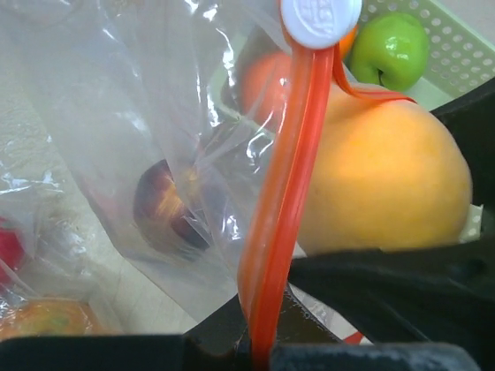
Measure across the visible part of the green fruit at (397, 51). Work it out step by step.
Actual size ≈ 7.4 cm
Endpoints: (355, 41), (427, 58)
Apparent size = √((427 - 355)² + (58 - 41)²) = 74 px
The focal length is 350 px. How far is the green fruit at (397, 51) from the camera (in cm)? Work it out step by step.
Distance = focal length · actual size / apparent size = 350 · 7.4 / 74 = 35.0 cm
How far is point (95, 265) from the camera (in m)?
0.30
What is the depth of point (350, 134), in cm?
12.1
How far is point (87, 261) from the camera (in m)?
0.29
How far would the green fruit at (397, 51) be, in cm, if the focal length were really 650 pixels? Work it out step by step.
Distance = focal length · actual size / apparent size = 650 · 7.4 / 74 = 65.0 cm
